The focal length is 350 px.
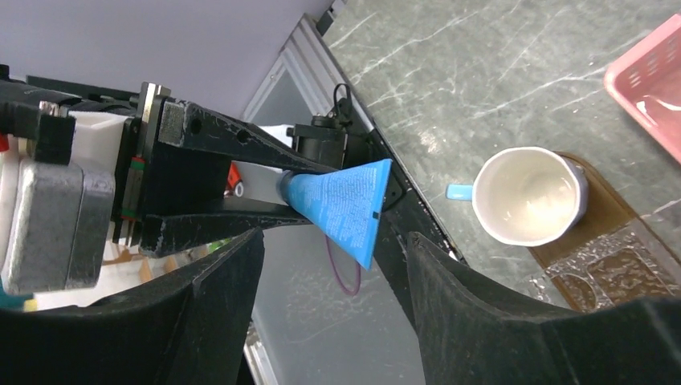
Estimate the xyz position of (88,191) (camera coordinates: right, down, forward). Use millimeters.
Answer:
(-83, 0, 111)

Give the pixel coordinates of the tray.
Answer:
(610, 210)

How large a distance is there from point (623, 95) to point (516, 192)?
125mm

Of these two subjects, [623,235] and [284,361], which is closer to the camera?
[623,235]

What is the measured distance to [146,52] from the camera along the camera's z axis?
0.573 m

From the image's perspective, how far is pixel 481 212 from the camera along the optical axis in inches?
12.20

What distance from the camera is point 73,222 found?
0.360 ft

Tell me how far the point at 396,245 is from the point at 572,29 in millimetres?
344

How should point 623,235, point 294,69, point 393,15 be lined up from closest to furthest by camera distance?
point 623,235, point 393,15, point 294,69

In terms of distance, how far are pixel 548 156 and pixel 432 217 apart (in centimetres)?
22.6

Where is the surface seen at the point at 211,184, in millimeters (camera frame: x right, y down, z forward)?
(-81, -4, 207)

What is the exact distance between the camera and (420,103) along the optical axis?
0.501m

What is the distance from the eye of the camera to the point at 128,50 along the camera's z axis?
0.556m

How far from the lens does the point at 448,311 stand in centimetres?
8.3

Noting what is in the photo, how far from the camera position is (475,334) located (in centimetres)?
6.6

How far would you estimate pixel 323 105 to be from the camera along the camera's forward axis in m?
0.624

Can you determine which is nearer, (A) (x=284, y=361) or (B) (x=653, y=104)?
(B) (x=653, y=104)

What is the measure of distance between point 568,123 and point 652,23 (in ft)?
0.365
